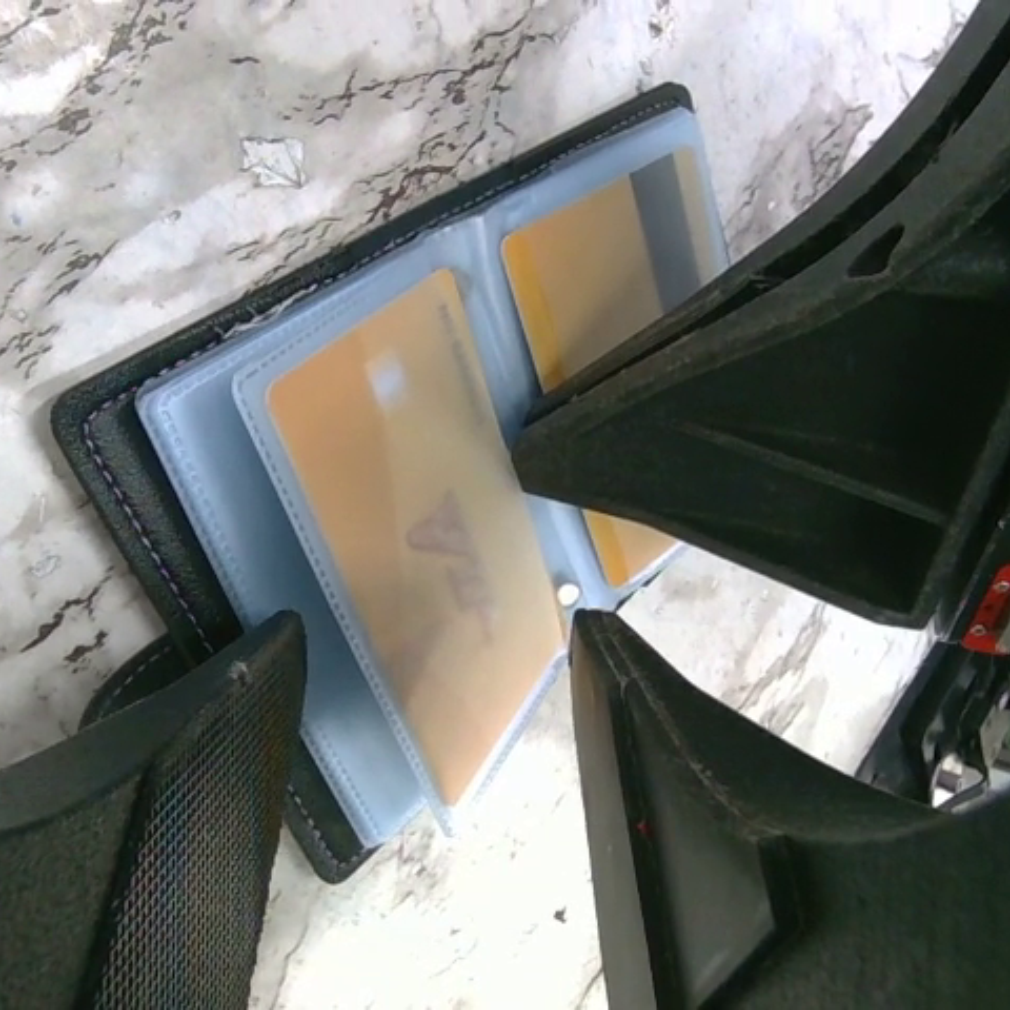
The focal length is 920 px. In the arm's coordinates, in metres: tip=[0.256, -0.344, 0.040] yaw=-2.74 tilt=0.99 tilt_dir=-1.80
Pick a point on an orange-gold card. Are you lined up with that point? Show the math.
Orange-gold card: at (384, 421)
Where the gripper would land if lowered straight down: (383, 613)
Error right in the picture ~ 0.001 m
Error up in the picture ~ 0.033 m
Picture right, in the arm's axes = (cos(yaw), sin(yaw)) = (cos(-2.74), sin(-2.74)) = (-0.920, -0.391)
Picture up, in the arm's axes = (-sin(yaw), cos(yaw)) = (0.391, -0.920)
Move = error right * picture right + error up * picture up = 0.001 * (-0.920, -0.391) + 0.033 * (0.391, -0.920) = (0.012, -0.031) m
Goal = tip + move = (0.256, -0.344) + (0.012, -0.031) = (0.268, -0.375) m
Distance to move = sqrt(0.012**2 + (-0.031)**2) = 0.033 m
Lined up (within 0.02 m)? 0.033 >= 0.02, so no
